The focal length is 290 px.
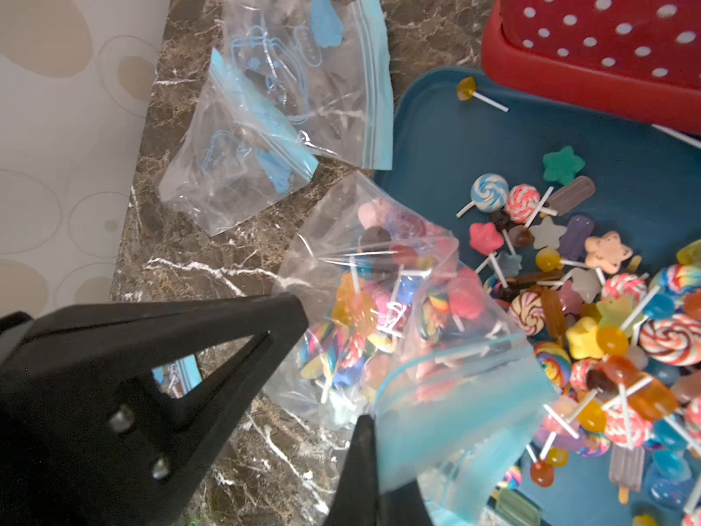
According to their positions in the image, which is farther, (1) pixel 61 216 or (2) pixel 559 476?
(1) pixel 61 216

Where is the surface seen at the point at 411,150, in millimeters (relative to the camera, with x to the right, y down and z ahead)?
(52, -88, 243)

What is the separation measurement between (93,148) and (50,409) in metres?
0.526

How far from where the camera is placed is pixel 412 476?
0.220 ft

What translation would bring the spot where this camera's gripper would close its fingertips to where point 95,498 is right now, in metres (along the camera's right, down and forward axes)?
(-0.078, 0.010, -0.008)

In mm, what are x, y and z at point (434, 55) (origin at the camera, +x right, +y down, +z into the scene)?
(71, -163, 241)

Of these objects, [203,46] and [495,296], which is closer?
[495,296]

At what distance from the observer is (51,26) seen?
1.315 feet

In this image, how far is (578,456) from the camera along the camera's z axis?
0.585ft

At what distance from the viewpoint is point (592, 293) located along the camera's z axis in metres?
0.168

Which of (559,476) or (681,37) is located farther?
(559,476)

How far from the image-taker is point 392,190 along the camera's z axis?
24.8cm

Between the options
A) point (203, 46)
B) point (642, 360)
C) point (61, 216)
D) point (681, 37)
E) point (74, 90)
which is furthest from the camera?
point (61, 216)

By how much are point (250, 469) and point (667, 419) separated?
1.165ft

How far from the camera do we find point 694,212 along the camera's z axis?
15.3 centimetres

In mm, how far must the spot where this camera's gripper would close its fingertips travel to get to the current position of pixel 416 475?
28

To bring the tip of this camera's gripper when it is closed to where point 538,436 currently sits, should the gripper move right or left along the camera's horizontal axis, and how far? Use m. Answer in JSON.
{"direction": "right", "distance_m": 0.110}

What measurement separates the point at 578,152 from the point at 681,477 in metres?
0.183

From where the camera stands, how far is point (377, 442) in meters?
0.078

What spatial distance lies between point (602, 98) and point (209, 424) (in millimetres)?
257

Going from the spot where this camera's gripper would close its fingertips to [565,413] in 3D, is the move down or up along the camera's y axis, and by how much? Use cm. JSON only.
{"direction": "down", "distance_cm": 3.2}

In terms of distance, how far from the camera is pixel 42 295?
47.6 centimetres

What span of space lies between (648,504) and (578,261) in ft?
0.461

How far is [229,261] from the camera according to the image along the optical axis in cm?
35.5

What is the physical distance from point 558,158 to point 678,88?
5.8cm

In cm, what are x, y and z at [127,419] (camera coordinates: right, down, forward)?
(-6.4, 4.2, 9.1)

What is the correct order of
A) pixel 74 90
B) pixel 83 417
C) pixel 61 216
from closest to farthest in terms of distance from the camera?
pixel 83 417 < pixel 74 90 < pixel 61 216
